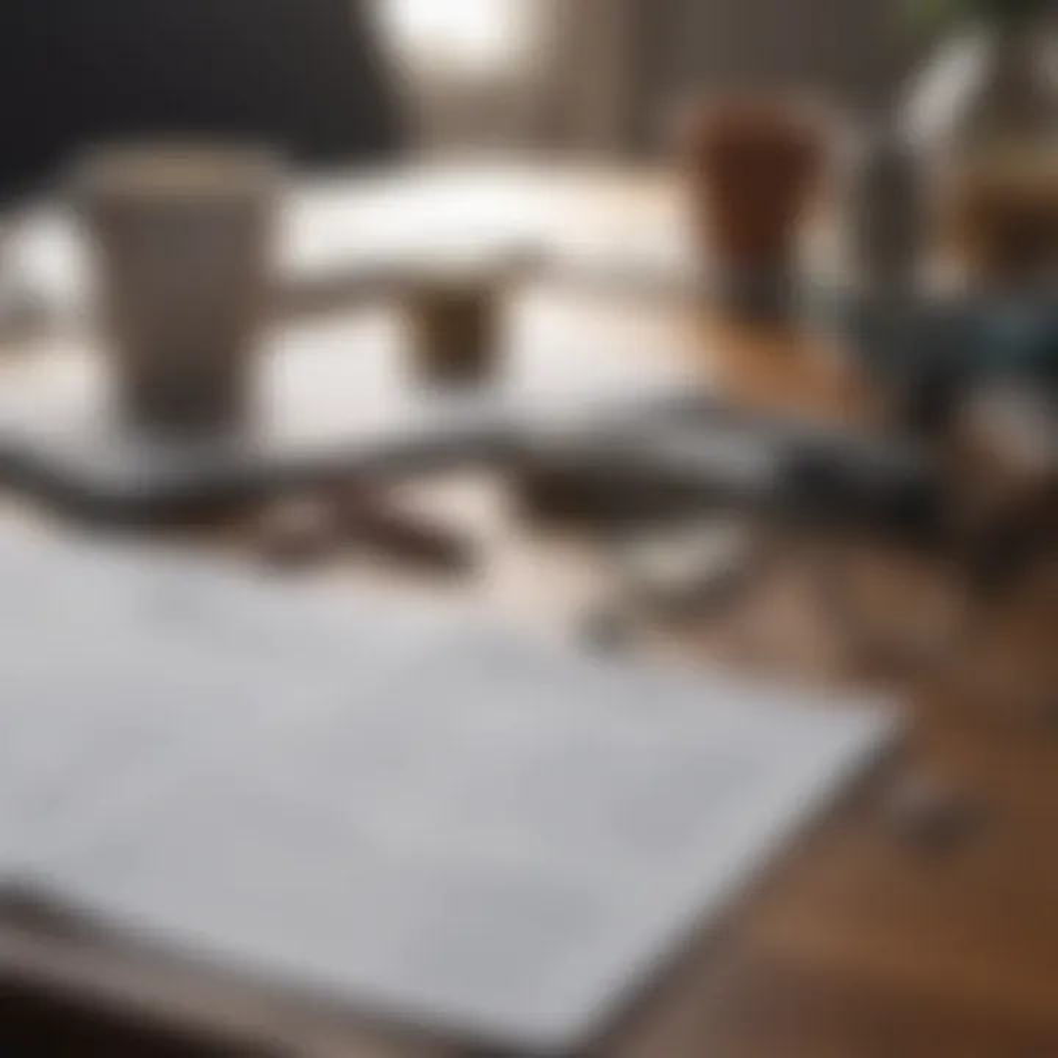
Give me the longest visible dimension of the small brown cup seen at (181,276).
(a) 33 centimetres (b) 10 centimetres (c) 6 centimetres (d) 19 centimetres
b
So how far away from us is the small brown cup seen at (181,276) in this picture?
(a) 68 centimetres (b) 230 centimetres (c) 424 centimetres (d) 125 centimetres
d
